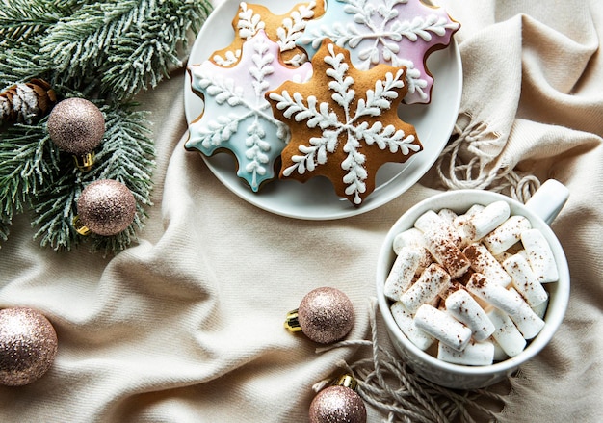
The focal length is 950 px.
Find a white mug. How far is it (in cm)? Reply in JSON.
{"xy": [556, 291], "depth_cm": 50.9}
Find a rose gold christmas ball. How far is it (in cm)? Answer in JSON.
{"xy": [106, 207], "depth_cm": 53.5}
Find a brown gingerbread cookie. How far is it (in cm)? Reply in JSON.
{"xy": [343, 123], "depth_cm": 54.8}
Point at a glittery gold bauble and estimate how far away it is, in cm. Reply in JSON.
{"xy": [326, 315], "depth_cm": 54.0}
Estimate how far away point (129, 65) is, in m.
0.561
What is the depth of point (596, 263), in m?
0.558
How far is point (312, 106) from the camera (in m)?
0.543
